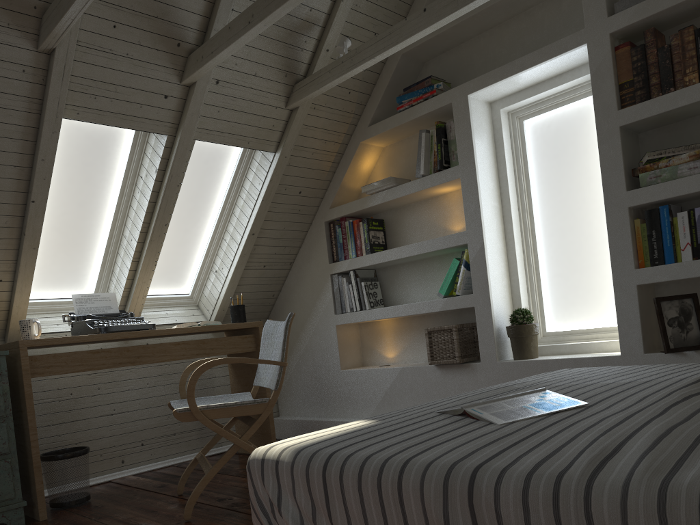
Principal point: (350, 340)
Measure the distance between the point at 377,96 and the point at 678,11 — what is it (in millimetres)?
1528

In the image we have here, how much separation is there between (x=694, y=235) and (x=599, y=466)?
193 centimetres

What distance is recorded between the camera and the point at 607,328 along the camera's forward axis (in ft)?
9.44

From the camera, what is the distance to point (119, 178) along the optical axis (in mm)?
3143

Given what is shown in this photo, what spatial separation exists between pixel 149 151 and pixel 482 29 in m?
1.79

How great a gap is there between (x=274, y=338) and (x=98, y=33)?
4.72 feet

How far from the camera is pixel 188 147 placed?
2910 millimetres

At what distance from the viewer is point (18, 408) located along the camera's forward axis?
274 centimetres

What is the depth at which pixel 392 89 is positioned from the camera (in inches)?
132

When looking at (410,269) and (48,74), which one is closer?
(48,74)

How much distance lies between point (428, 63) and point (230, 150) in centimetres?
121

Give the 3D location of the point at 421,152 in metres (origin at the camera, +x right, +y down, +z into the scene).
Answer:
(0.38, -0.99, 3.16)

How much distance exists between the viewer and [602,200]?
114 inches

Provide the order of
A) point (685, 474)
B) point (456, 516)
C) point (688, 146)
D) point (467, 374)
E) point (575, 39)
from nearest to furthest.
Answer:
point (685, 474), point (456, 516), point (688, 146), point (575, 39), point (467, 374)

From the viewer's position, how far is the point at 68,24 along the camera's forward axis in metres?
2.14

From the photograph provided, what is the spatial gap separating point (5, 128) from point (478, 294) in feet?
7.23

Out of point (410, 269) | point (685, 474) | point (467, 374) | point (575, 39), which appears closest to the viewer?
point (685, 474)

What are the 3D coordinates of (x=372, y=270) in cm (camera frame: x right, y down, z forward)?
(14, -44, 375)

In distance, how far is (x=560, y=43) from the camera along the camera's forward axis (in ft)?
8.55

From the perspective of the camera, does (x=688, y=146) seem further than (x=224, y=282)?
No

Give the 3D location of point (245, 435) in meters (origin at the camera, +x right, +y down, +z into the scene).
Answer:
(-0.43, 0.39, 2.47)

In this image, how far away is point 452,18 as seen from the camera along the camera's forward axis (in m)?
2.40
